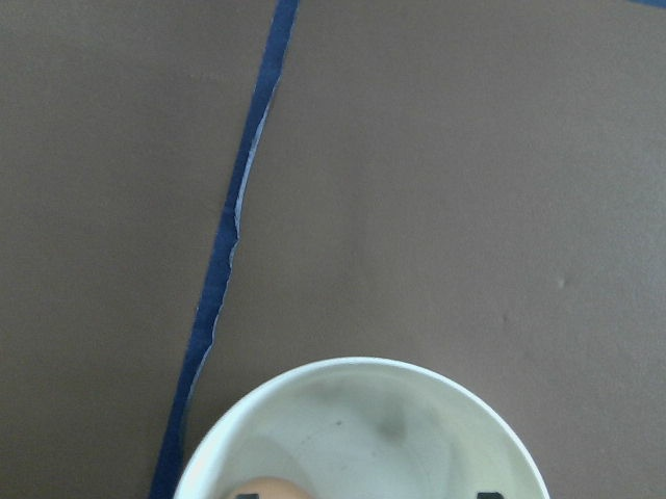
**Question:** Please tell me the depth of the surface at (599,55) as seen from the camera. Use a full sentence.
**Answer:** The camera is separated from the surface at (599,55) by 8.4 in.

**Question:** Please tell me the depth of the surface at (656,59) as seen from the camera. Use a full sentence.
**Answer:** The camera is separated from the surface at (656,59) by 8.4 in.

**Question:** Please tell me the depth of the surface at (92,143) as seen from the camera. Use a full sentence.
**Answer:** The camera is separated from the surface at (92,143) by 8.3 in.

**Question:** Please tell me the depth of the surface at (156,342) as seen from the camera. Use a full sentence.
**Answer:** The camera is separated from the surface at (156,342) by 8.0 in.

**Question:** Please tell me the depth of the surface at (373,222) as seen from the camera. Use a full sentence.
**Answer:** The camera is separated from the surface at (373,222) by 8.2 in.

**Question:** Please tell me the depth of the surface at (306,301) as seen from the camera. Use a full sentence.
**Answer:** The camera is separated from the surface at (306,301) by 8.0 in.

